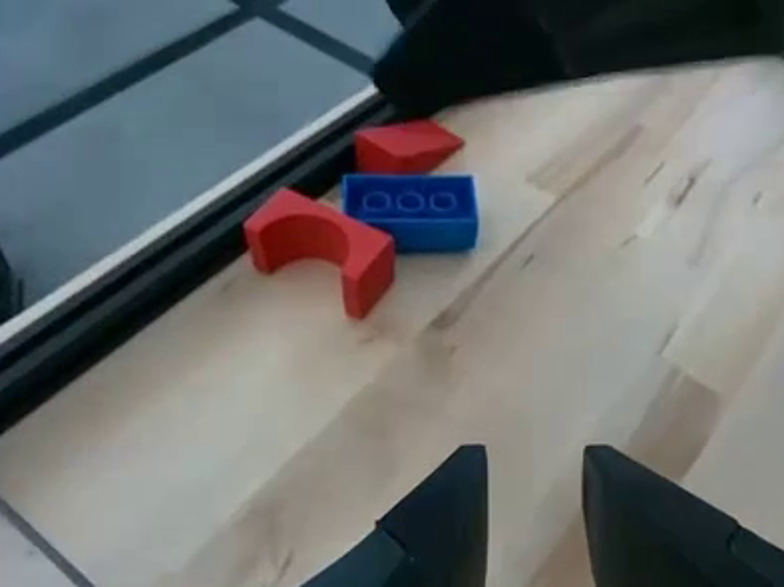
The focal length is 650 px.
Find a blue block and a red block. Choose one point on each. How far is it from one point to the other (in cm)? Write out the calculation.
Blue block: at (422, 207), depth ≈ 32.3 cm
Red block: at (295, 229), depth ≈ 29.4 cm
Difference across the image ≈ 5.8 cm
Depth difference = 32.3 - 29.4 = 2.9 cm
Total distance = √(difference across the image² + depth difference²) = √(5.8² + 2.9²) = 6.5 cm
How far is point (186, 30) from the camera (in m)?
1.805
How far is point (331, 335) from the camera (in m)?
0.290
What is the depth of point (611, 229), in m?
0.344
